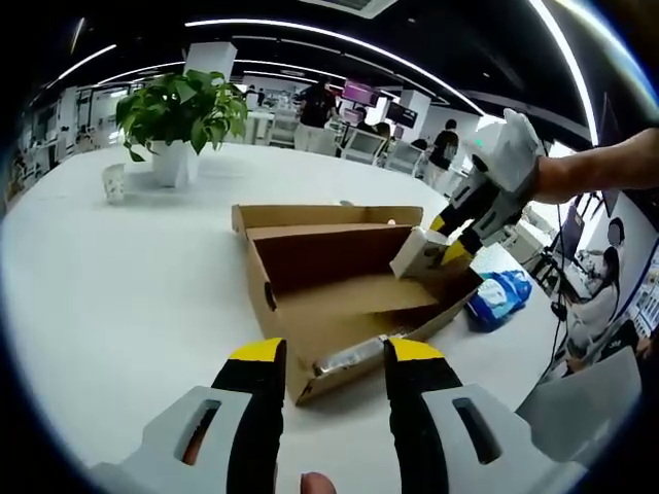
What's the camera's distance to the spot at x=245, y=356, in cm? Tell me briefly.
Approximately 8 centimetres.
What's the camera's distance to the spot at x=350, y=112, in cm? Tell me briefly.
Approximately 304 centimetres.
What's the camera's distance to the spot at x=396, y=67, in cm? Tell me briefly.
Approximately 393 centimetres.
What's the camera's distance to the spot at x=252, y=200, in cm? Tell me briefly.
Approximately 47 centimetres.
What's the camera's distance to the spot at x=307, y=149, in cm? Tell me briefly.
Approximately 273 centimetres.
